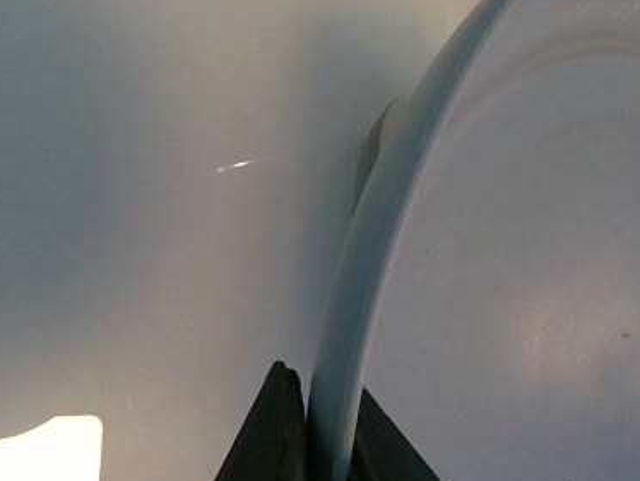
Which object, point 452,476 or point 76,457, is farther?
point 76,457

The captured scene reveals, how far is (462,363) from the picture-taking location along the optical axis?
130 millimetres

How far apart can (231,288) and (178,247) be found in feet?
0.13

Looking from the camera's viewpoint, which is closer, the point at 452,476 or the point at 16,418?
the point at 452,476

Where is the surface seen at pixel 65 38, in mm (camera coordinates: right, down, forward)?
(-130, -103, 337)

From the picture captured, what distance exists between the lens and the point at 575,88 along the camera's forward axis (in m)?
0.14

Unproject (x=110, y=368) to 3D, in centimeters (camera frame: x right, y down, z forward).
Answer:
(-10.5, 6.4, 33.3)

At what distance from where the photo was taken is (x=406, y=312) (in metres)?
0.12

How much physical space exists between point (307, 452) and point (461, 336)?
0.06 metres

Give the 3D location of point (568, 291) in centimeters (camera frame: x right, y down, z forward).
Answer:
(5.1, 1.1, 14.8)

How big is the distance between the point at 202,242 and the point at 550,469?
25.8 centimetres

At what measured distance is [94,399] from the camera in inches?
12.81

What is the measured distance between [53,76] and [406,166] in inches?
11.56

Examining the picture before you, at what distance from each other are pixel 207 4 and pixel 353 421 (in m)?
0.36

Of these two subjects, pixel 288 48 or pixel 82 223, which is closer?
pixel 82 223

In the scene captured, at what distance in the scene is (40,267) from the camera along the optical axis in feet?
1.03

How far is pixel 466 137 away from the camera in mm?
126

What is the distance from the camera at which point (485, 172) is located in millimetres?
130

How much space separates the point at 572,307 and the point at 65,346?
0.25m

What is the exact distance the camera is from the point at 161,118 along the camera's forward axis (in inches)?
14.47

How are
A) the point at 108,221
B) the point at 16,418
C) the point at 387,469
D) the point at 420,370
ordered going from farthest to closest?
the point at 108,221
the point at 16,418
the point at 420,370
the point at 387,469

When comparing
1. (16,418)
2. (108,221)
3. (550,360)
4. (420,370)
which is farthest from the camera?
(108,221)

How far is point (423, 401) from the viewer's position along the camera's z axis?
0.13 m
